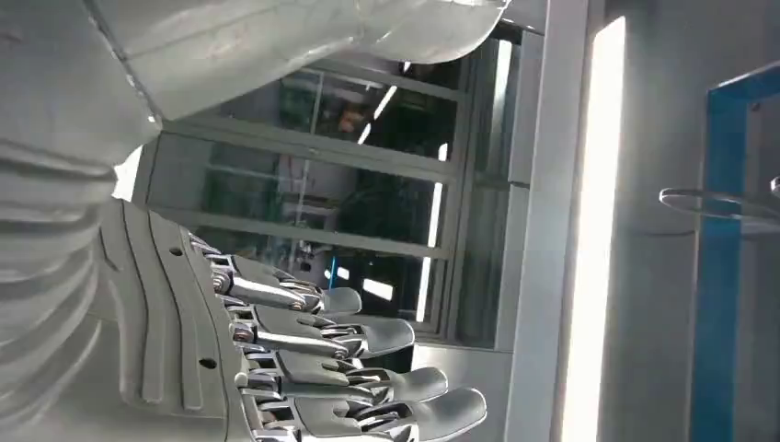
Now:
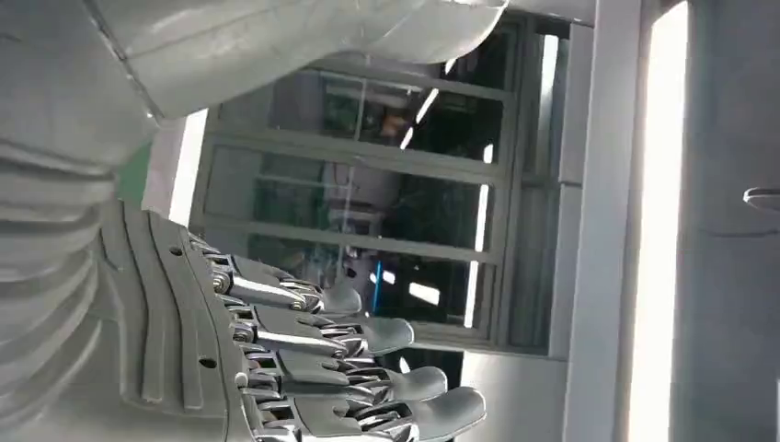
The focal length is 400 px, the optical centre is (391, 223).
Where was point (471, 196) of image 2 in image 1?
[425, 193]
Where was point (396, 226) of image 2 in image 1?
[351, 221]
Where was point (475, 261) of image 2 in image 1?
[427, 257]
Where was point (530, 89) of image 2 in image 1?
[484, 91]
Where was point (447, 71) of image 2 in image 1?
[406, 69]
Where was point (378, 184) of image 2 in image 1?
[334, 179]
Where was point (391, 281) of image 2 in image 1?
[345, 276]
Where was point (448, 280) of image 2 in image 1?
[401, 275]
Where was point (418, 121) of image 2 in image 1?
[376, 117]
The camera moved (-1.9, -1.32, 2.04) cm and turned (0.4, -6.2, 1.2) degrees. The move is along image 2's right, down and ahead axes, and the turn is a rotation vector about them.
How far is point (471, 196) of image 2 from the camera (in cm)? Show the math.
Same point in image 1: (425, 193)
Lens distortion: small
Without the rotation = (425, 193) rotated by (-0.4, 6.2, -1.2) degrees = (469, 194)
Parallax in x = 469 − 471 = -2 px, too small to triangulate
Estimated depth ≈ 323.9 cm
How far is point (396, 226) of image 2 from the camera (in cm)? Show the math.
Same point in image 1: (351, 221)
Lens distortion: small
Without the rotation = (351, 221) rotated by (-0.4, 6.2, -1.2) degrees = (394, 224)
Parallax in x = 394 − 396 = -2 px, too small to triangulate
Estimated depth ≈ 315.6 cm
